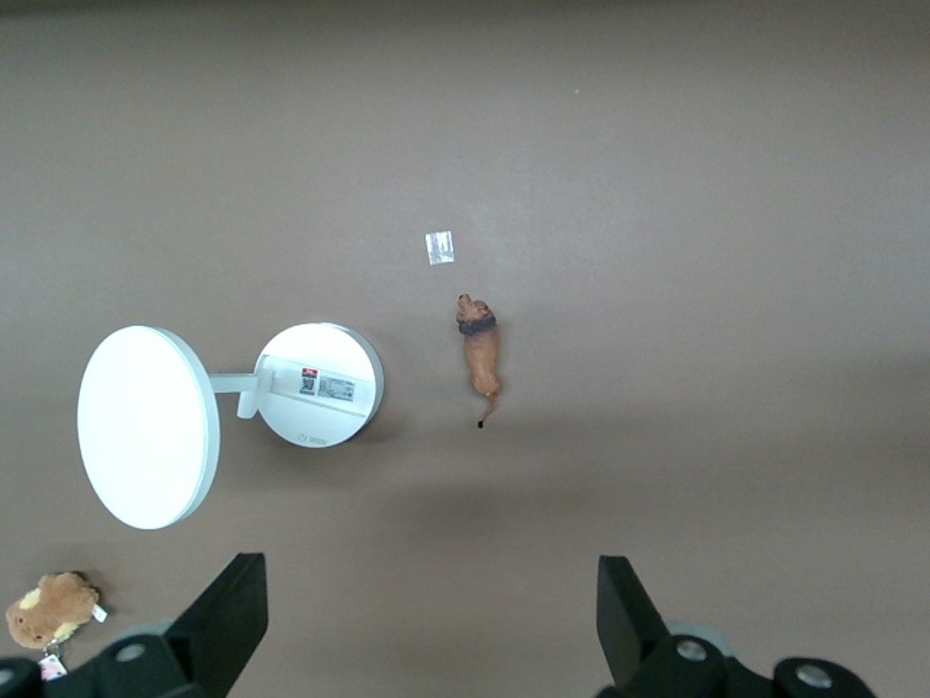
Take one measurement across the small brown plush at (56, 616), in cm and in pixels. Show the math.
Actual size ≈ 5.7 cm
Edges: (33, 590), (71, 632)
Size in the image = √((71 - 33)² + (632 - 590)²) = 57 px
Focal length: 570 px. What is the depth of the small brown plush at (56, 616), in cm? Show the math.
Distance = focal length · actual size / size in the image = 570 · 5.7 / 57 = 57.0 cm
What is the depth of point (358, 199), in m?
0.55
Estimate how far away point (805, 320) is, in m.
0.53
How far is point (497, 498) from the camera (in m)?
0.56
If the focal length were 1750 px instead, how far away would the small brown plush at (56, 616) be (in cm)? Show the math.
Distance = focal length · actual size / size in the image = 1750 · 5.7 / 57 = 175.0 cm
